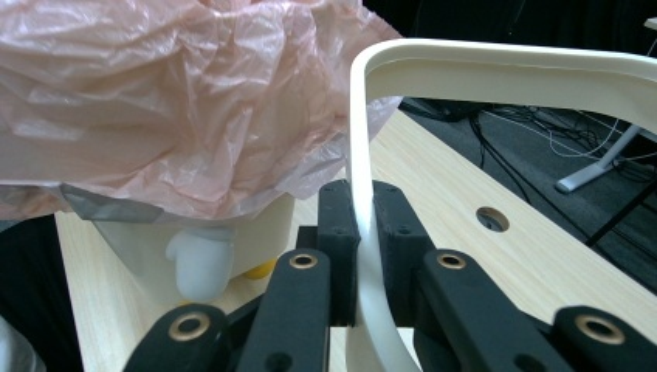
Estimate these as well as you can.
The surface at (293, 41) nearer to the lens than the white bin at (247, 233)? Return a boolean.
true
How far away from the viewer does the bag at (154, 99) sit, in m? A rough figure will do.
~0.15 m
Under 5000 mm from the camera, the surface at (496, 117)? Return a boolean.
true
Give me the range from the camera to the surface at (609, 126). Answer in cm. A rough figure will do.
~191 cm
